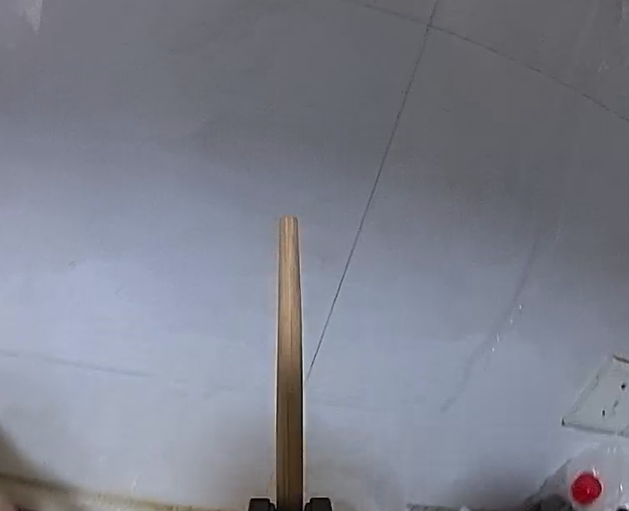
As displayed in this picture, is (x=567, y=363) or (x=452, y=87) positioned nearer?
(x=452, y=87)

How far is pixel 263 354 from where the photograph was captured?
38.3 centimetres

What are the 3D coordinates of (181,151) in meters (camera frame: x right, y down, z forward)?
(-0.079, -0.066, 0.299)

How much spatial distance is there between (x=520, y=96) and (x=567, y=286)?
157 mm

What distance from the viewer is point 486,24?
10.54 inches

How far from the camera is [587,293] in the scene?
14.48 inches

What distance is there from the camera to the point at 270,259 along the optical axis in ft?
1.119

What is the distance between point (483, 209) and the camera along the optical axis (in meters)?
0.329

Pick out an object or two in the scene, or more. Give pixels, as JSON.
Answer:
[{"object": "pale chopstick", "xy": [289, 356]}]

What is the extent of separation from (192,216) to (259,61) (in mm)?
109

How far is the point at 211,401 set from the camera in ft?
1.331

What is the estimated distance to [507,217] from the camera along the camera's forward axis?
0.332 metres

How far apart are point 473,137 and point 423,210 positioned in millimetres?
59

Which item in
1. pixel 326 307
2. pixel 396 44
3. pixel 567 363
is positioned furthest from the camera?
pixel 567 363

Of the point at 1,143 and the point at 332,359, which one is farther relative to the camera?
the point at 332,359

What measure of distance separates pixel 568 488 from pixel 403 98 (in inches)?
17.05

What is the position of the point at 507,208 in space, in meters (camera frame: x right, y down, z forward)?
(0.130, -0.037, 0.329)

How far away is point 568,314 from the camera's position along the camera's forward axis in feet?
1.239
